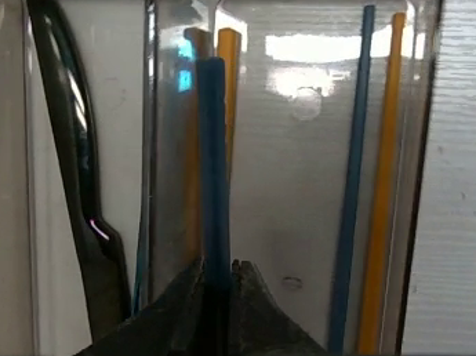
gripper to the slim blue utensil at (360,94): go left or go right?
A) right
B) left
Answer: A
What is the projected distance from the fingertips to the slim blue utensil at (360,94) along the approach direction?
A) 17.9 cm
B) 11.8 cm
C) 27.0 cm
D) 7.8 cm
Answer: D
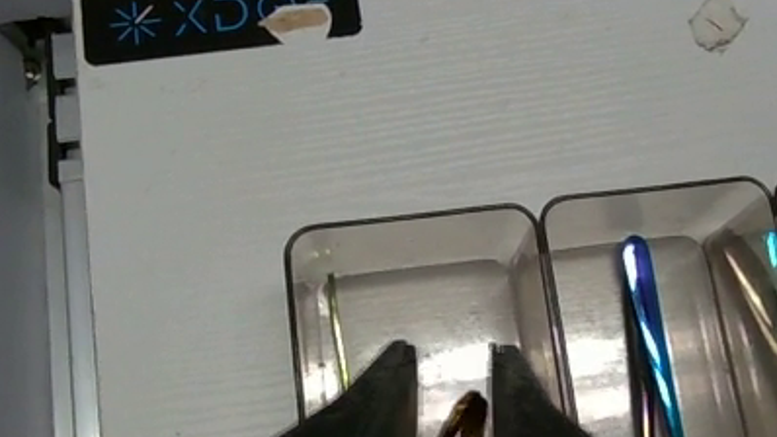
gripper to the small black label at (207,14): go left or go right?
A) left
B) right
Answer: A
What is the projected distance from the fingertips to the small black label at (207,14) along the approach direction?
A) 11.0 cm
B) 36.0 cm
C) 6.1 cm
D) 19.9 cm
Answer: D
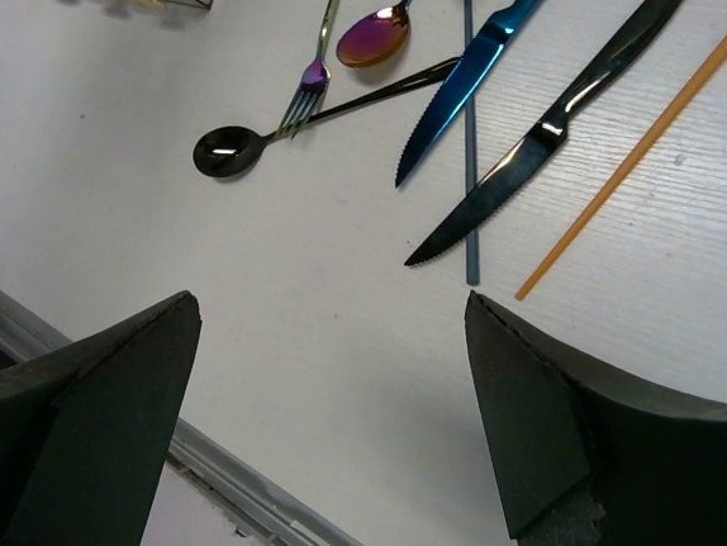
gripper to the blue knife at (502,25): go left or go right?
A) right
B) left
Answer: A
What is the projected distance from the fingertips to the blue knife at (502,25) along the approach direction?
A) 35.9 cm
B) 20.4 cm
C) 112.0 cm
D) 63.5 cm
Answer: B
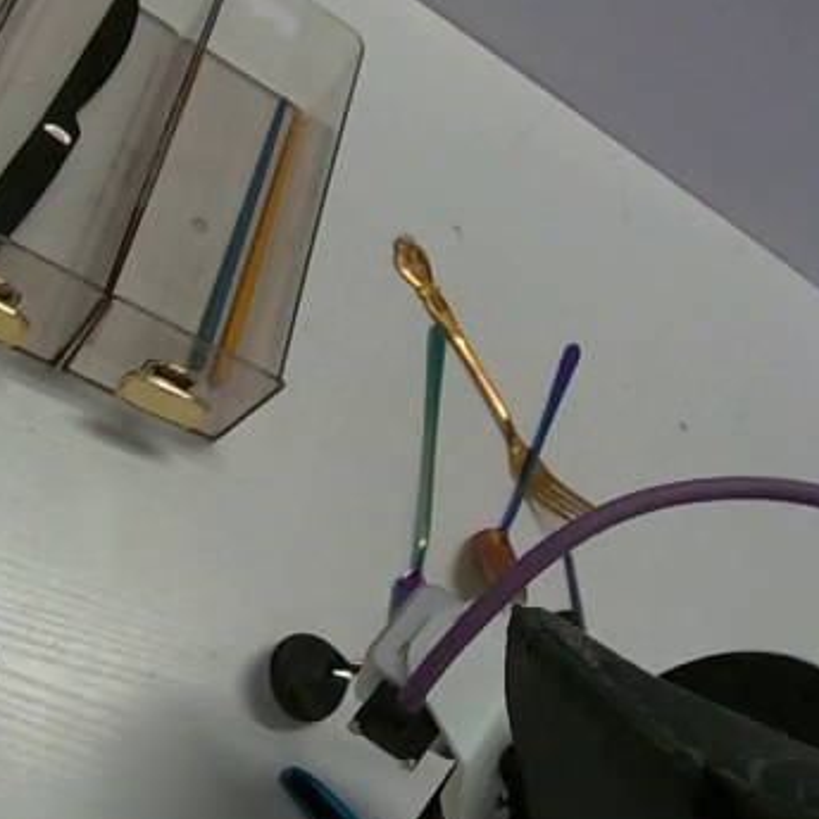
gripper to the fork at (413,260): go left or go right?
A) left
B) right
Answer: B
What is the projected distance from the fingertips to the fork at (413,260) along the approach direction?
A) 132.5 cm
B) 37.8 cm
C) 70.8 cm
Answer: B
